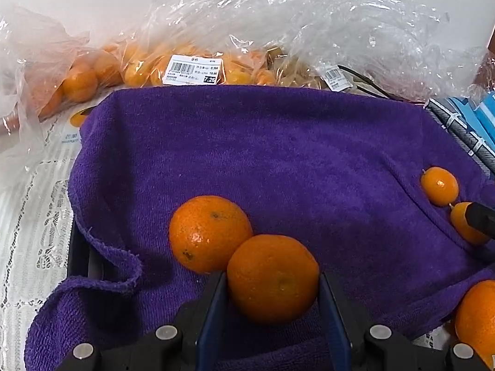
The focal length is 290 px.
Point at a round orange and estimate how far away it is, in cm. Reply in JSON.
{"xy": [208, 228], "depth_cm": 12.8}
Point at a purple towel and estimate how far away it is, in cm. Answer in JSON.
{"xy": [324, 170], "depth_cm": 22.0}
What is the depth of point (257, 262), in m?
0.109
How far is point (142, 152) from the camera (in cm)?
18.8
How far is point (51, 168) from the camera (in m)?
0.170
